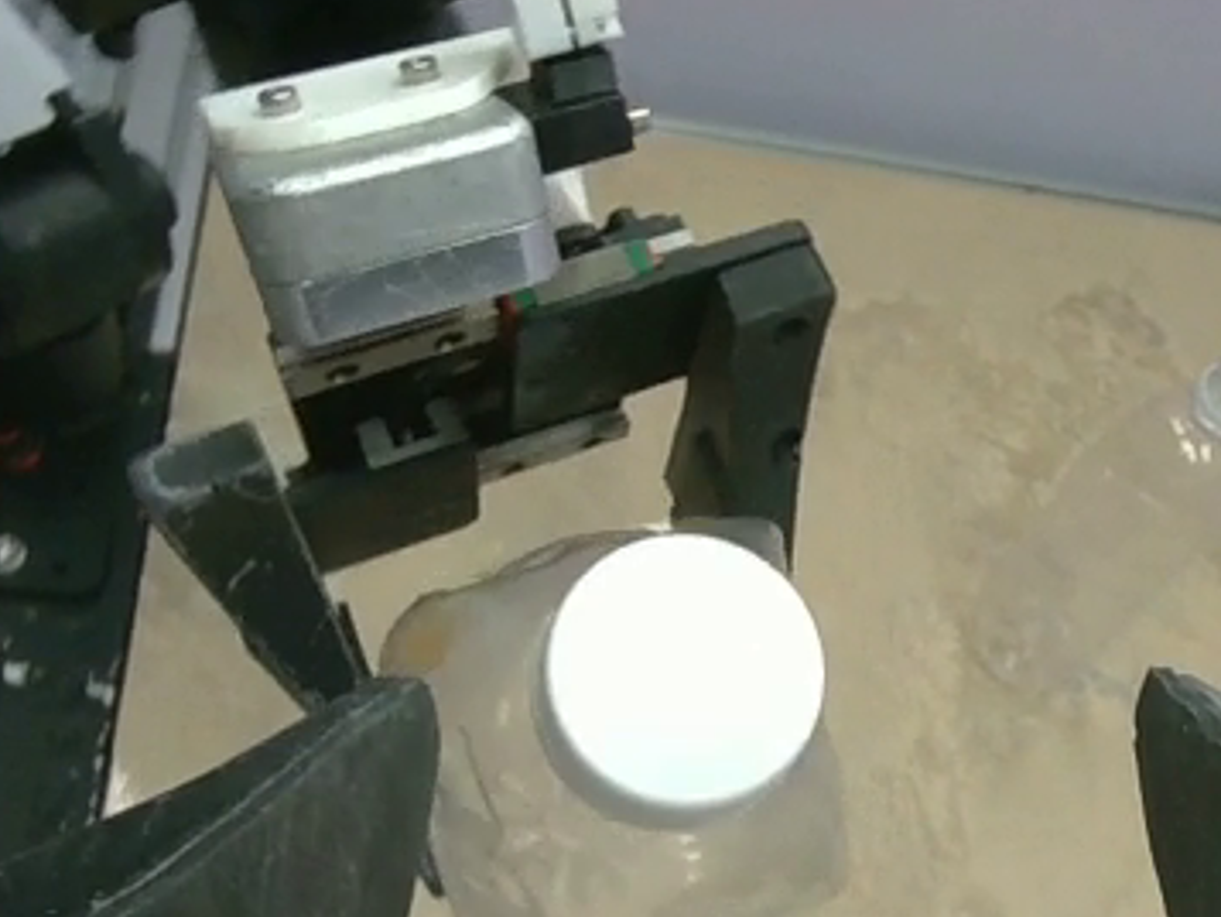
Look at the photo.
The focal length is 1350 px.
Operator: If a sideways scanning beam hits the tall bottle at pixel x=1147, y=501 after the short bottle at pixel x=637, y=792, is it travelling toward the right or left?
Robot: Right
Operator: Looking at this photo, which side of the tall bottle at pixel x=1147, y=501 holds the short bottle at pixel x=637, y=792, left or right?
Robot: Left
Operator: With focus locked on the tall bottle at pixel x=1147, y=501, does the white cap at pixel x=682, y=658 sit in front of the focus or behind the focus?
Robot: In front of the focus
